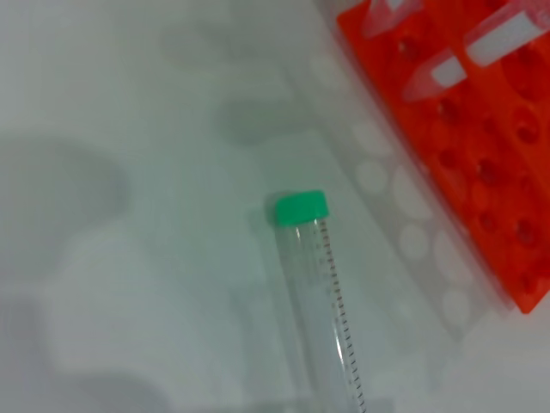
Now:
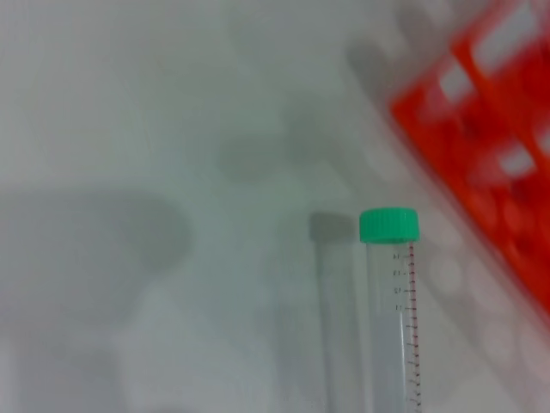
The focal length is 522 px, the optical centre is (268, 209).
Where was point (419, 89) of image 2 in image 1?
[367, 1]
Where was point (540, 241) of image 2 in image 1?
[465, 162]
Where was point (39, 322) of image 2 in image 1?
out of view
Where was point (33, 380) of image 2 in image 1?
out of view
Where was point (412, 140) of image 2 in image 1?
[356, 54]
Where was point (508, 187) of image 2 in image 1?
[440, 109]
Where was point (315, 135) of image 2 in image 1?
[263, 36]
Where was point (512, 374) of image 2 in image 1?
[428, 281]
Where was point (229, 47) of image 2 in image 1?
out of view
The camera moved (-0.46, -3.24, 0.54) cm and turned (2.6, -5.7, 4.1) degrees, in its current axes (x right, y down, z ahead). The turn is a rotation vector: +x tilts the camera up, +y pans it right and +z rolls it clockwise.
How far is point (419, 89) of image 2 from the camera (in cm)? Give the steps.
Match in image 1: (367, 1)
Lens distortion: small
Corrected for the turn = (367, 1) rotated by (-2.6, 5.7, -4.1) degrees = (405, 15)
Disparity in y = 15 - 89 = -74 px
Pixels from centre = 15 - 209 = -194 px
Depth = (focal length · move down - pixels from centre · move ahead) / disparity = (522 · (-3.24) - (-194) · 0.54) / (-74) = (-1691.28 - (-104.76)) / (-74) = -1586.52 / (-74) = 21.4 cm
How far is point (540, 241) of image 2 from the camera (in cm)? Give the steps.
Match in image 1: (465, 162)
Lens distortion: small
Corrected for the turn = (465, 162) rotated by (-2.6, 5.7, -4.1) degrees = (523, 168)
Disparity in y = 168 - 241 = -73 px
Pixels from centre = 168 - 209 = -41 px
Depth = (focal length · move down - pixels from centre · move ahead) / disparity = (522 · (-3.24) - (-41) · 0.54) / (-73) = (-1691.28 - (-22.14)) / (-73) = -1669.14 / (-73) = 22.9 cm
